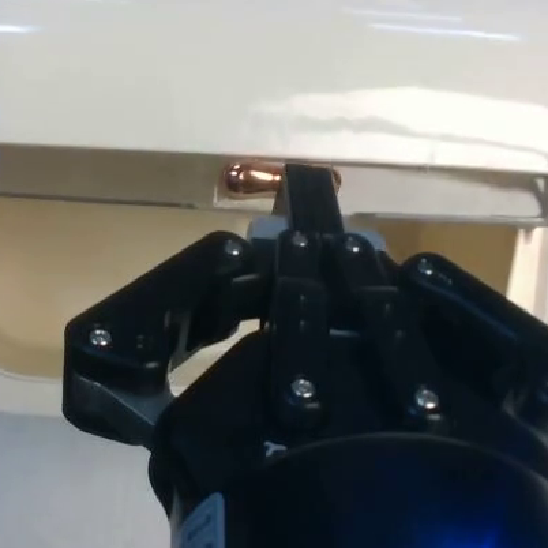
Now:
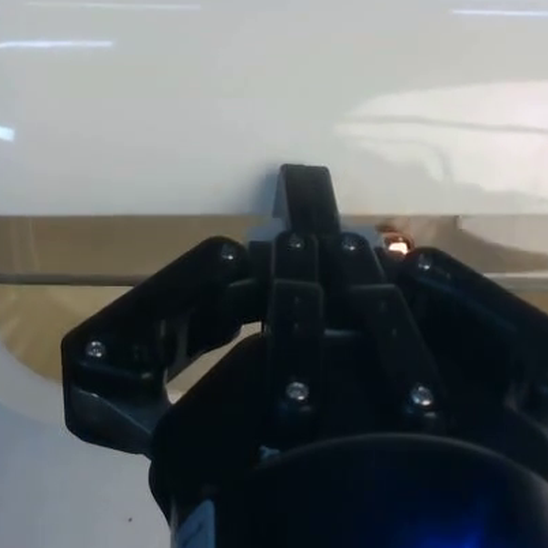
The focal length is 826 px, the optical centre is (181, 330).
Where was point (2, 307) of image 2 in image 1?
out of view
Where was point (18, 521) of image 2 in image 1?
out of view
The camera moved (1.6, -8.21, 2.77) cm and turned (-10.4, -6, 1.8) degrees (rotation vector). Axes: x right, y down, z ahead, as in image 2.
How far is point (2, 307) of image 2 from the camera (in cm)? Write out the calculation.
In image 1: out of view, so can't triangulate
Depth by eye ≈ 43.7 cm
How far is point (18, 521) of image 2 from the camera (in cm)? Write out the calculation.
In image 1: out of view, so can't triangulate
Depth by eye ≈ 58.7 cm
